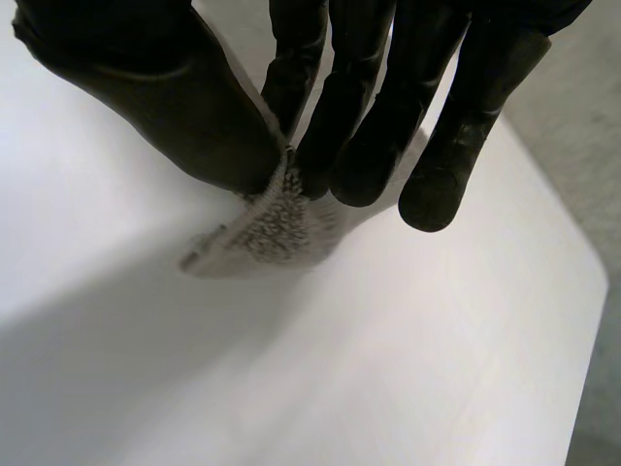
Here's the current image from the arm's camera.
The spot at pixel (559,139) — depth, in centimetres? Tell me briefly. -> Roughly 61cm from the viewpoint.
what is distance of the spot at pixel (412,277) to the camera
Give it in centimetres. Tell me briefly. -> About 34cm.
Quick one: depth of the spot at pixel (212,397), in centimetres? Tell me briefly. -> Looks like 21cm.
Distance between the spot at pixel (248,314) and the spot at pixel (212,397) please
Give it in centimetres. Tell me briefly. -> Estimated: 5cm.
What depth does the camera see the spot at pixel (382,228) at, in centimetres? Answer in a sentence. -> It's 35cm away.
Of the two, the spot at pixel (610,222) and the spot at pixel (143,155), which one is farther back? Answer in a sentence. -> The spot at pixel (610,222) is the farther one.
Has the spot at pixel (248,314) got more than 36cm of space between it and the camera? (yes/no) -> No
